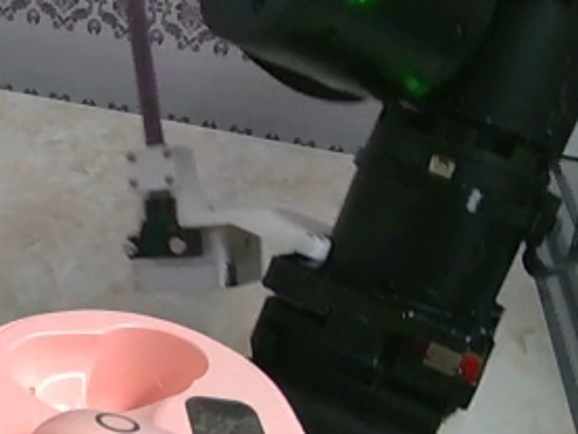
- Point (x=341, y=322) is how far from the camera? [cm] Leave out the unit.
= 24.4
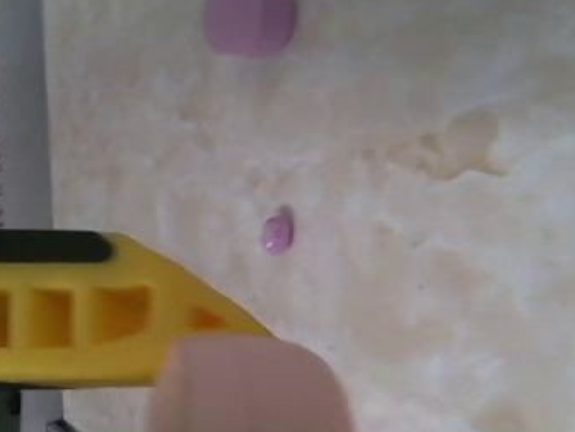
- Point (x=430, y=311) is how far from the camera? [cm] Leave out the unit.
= 29.7
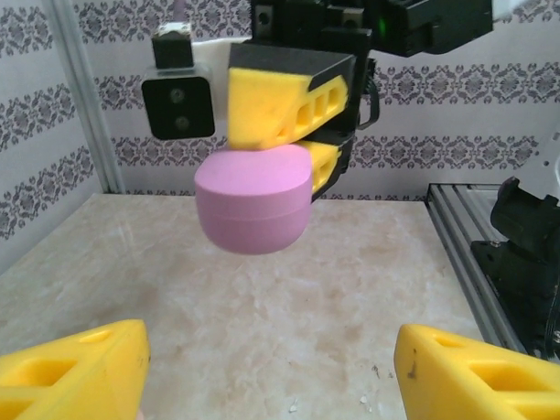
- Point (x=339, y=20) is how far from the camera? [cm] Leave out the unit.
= 18.1
